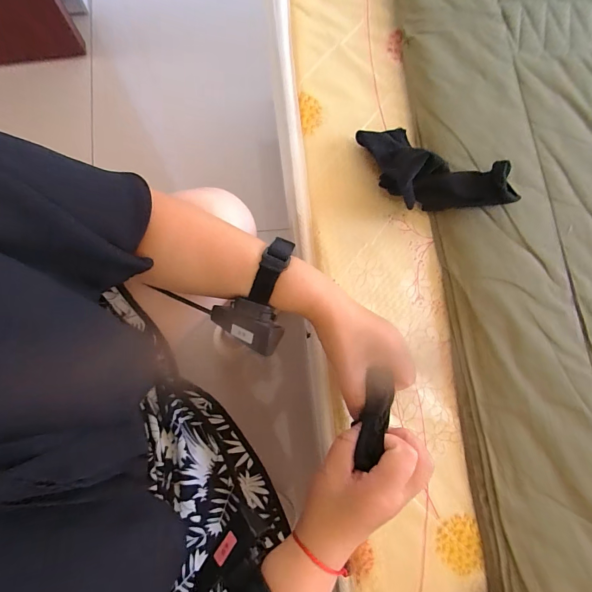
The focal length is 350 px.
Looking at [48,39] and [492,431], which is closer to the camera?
[492,431]

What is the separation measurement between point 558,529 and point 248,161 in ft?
3.807

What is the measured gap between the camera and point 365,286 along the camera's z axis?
44.0 cm

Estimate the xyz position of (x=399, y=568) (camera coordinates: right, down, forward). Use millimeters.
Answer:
(117, 309, 391)

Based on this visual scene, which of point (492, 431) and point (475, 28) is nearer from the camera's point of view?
point (492, 431)

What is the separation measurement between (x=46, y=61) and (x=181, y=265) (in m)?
1.054

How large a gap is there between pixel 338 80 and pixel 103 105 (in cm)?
89.3

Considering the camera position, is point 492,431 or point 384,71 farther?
point 384,71

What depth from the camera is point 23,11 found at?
0.812m

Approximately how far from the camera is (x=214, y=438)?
44.8 cm

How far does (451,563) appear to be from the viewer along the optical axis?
1.270 feet

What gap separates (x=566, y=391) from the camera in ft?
1.326

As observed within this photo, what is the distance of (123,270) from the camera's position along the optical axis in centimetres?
30.0

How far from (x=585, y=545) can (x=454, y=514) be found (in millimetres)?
144

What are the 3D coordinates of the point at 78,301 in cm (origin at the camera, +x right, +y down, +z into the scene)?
(-15.5, 0.4, 24.5)

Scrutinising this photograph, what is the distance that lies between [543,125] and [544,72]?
0.099m

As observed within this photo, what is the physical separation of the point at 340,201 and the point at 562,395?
35.3 cm

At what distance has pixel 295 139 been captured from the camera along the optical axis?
1.569 feet

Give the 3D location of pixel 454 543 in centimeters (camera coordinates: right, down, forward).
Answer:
(18.0, 28.1, 39.2)

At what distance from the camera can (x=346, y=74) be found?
0.502 m

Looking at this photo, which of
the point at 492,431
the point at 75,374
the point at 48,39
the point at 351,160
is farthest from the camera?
the point at 48,39

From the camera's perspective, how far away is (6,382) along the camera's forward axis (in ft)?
0.614

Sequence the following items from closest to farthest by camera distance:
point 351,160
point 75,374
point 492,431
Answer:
point 75,374
point 492,431
point 351,160
